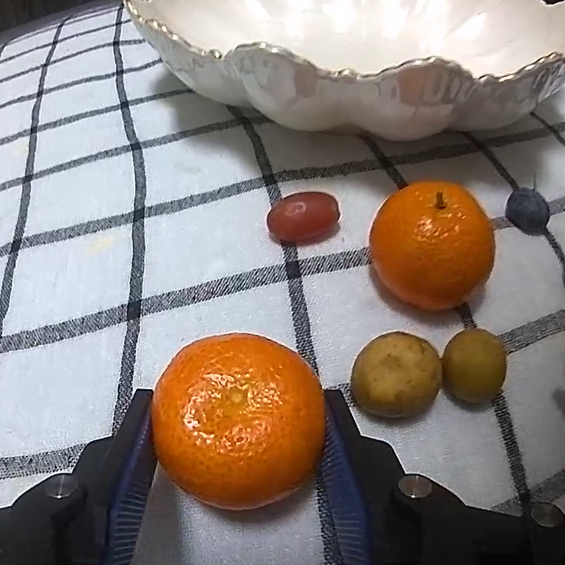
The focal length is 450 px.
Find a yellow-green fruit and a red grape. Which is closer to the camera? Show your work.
Yellow-green fruit: pixel (473, 355), depth ≈ 12.2 cm
Red grape: pixel (306, 215), depth ≈ 17.2 cm
Compare the depths: 12.2 < 17.2
Closer to the camera: yellow-green fruit
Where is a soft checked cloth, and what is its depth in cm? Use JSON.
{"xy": [55, 218], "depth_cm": 20.3}
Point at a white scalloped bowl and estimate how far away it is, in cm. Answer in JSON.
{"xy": [396, 41], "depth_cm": 28.1}
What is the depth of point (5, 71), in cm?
32.7
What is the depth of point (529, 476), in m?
0.110
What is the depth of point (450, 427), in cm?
12.5
